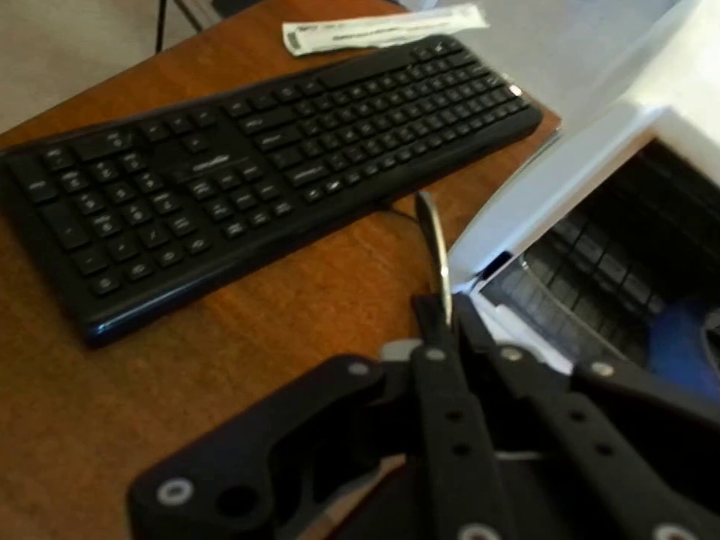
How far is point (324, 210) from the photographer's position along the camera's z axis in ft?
1.249

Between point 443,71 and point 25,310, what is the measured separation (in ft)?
1.342

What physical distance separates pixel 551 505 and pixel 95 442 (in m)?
0.254

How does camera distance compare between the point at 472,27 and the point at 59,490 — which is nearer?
the point at 59,490

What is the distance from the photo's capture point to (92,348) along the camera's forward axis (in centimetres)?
29.5

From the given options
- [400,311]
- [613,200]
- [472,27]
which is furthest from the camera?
[472,27]

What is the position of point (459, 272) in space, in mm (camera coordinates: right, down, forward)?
(62, 2, 347)

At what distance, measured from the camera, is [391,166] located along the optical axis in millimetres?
426

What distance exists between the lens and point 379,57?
0.503 metres

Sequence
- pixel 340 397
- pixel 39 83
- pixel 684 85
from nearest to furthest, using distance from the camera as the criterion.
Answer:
pixel 340 397 → pixel 684 85 → pixel 39 83

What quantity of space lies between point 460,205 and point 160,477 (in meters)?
0.400

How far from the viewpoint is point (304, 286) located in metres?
0.368

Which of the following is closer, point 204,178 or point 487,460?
point 487,460

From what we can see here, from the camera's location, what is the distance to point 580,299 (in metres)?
0.402

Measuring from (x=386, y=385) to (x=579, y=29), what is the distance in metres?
2.440

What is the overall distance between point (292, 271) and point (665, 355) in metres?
0.235

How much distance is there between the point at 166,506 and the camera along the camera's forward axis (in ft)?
0.263

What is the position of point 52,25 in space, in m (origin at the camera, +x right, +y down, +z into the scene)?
(-0.792, -0.632, 1.392)

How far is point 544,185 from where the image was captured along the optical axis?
275mm

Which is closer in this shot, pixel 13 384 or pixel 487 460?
pixel 487 460

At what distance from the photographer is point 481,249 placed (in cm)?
32.3

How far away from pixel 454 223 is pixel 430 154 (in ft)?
0.199

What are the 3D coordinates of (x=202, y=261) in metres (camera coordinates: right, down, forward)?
(-0.094, -0.005, 0.324)
